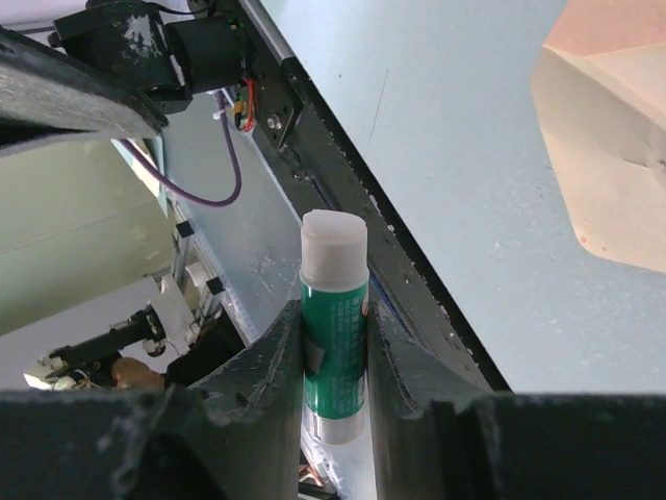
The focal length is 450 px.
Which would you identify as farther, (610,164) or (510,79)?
(510,79)

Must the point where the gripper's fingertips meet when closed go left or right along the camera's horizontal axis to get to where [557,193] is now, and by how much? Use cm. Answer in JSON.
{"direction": "right", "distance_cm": 11.8}

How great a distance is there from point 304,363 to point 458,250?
204 millimetres

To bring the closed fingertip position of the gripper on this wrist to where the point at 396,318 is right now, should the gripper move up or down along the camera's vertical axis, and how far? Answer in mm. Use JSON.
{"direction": "down", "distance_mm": 43}

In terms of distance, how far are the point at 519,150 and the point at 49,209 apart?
1712mm

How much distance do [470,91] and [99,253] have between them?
190.0 cm

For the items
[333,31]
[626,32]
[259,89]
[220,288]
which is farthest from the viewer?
[220,288]

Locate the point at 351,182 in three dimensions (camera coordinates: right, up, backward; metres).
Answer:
(0.015, 0.057, -0.379)

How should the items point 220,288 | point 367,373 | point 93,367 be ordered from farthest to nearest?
1. point 93,367
2. point 220,288
3. point 367,373

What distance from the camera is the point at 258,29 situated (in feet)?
1.286

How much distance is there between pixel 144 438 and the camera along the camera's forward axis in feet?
0.111

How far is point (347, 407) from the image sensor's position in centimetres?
13.9

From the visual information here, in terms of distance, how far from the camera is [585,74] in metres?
0.200

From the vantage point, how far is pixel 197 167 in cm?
68.6

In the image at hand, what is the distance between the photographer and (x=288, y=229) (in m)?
0.518

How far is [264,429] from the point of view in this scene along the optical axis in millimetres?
65

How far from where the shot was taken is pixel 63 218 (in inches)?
63.64

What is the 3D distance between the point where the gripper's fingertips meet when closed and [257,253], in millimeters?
488

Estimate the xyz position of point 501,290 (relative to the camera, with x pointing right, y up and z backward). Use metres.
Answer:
(0.111, -0.026, -0.293)

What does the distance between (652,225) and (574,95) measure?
6.9 centimetres

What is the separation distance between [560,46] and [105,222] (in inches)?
72.18

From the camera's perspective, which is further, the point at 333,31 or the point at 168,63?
the point at 168,63

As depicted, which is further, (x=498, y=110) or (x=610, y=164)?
(x=498, y=110)

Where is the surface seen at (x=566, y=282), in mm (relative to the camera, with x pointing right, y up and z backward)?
(133, -19, -252)

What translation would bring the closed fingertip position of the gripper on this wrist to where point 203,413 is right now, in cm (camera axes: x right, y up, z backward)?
(-1.3, 0.2, 10.7)

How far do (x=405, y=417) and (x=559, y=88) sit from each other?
20.0cm

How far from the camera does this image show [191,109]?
0.611 m
